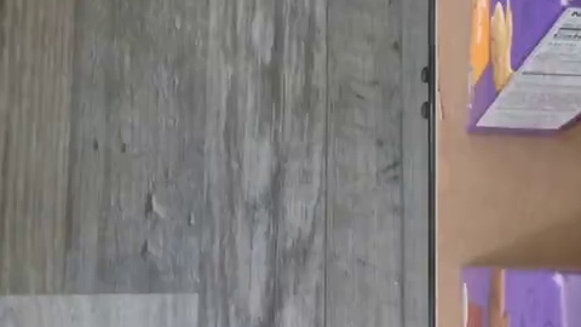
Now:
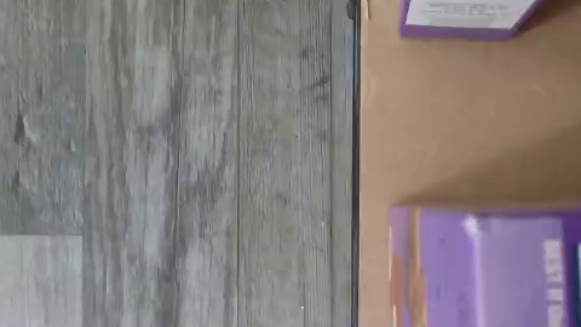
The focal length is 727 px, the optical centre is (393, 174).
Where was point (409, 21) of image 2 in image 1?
[480, 123]
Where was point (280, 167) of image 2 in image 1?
[360, 236]
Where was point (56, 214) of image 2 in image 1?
[177, 276]
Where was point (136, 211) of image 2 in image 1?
[242, 272]
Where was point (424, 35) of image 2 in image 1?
[487, 132]
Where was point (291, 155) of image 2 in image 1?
[368, 226]
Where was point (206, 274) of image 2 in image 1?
[299, 325]
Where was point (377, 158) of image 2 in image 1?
[449, 229]
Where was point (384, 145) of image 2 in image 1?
[455, 219]
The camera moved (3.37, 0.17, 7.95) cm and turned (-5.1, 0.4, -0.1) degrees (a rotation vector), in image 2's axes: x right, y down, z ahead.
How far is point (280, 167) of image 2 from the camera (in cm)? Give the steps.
Match in image 1: (360, 236)
Lens distortion: small
Corrected for the turn = (360, 236) rotated by (5.1, -0.4, 0.1) degrees = (355, 171)
Parallax in x = 355 - 280 = 75 px
Pixels from centre = 355 - 393 = -38 px
Depth = (focal length * move right - pixels from centre * move ahead) / parallax = (727 * 3.37 - (-38) * 7.95) / 75 = (2449.99 - (-302.1)) / 75 = 2752.09 / 75 = 36.7 cm
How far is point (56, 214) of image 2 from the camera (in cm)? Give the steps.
Match in image 1: (177, 276)
Lens distortion: small
Corrected for the turn = (177, 276) rotated by (5.1, -0.4, 0.1) degrees = (173, 210)
Parallax in x = 173 - 56 = 117 px
Pixels from centre = 173 - 393 = -220 px
Depth = (focal length * move right - pixels from centre * move ahead) / parallax = (727 * 3.37 - (-220) * 7.95) / 117 = (2449.99 - (-1749)) / 117 = 4198.99 / 117 = 35.9 cm
